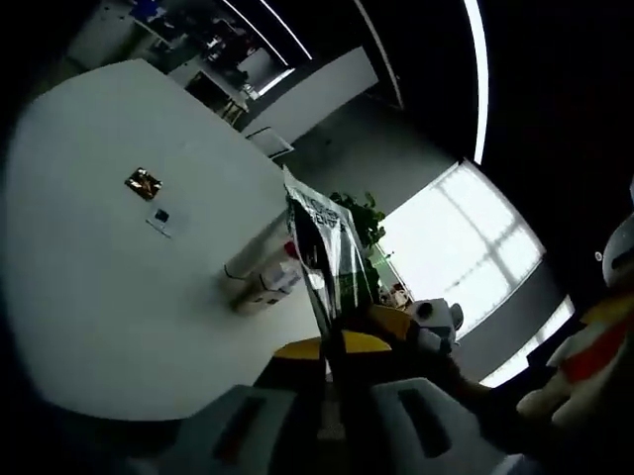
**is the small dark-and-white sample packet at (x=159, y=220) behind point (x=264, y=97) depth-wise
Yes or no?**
no

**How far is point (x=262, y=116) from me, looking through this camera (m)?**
2.457 m

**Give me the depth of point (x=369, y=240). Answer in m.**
1.060 m

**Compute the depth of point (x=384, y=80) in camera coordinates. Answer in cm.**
272.0 cm

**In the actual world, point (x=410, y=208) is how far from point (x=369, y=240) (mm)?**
1854 mm

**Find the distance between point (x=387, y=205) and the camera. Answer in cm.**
270.5 cm

